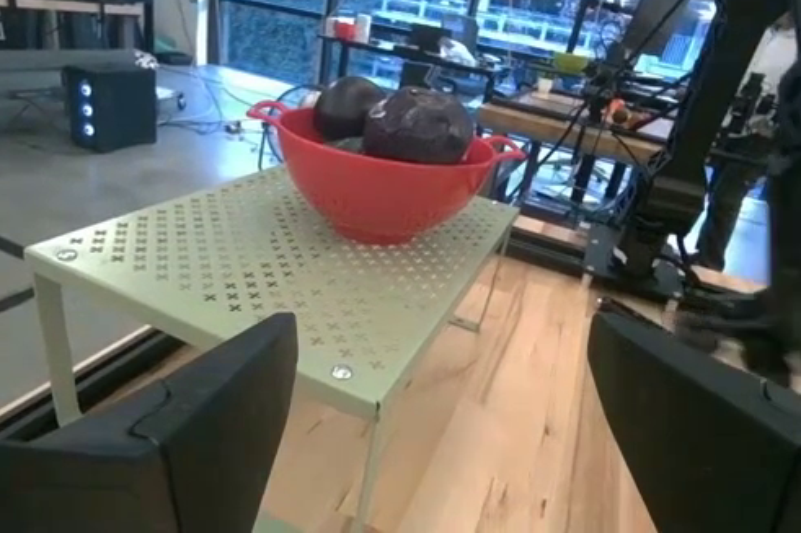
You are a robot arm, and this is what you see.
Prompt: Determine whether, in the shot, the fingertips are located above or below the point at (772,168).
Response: The fingertips appear below the point at (772,168) in the shot.

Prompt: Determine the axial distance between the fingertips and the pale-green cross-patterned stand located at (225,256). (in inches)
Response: Around 7.7 inches forward.

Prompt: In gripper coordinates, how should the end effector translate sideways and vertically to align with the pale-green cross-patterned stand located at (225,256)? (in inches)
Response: Aligning the claw with the pale-green cross-patterned stand located at (225,256) in the gripper's own frame takes 4.6 inches to the left and 2.3 inches down.

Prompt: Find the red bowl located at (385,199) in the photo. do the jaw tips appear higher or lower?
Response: In the photo, the jaw tips appear lower than the red bowl located at (385,199).

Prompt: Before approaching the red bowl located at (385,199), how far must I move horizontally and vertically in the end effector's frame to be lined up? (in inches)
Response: The sideways and vertical offset from the gripper's axis to the red bowl located at (385,199) is 0.9 inches to the left and 1.1 inches down.

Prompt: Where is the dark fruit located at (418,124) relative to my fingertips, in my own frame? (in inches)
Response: You'd move 0.1 inches to the left, 0.7 inches up and 8.1 inches forward.

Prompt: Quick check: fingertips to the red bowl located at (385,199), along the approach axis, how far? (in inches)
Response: Approx. 8.2 inches.

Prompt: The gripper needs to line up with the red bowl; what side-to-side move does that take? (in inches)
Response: From here, 0.9 inches to the left.

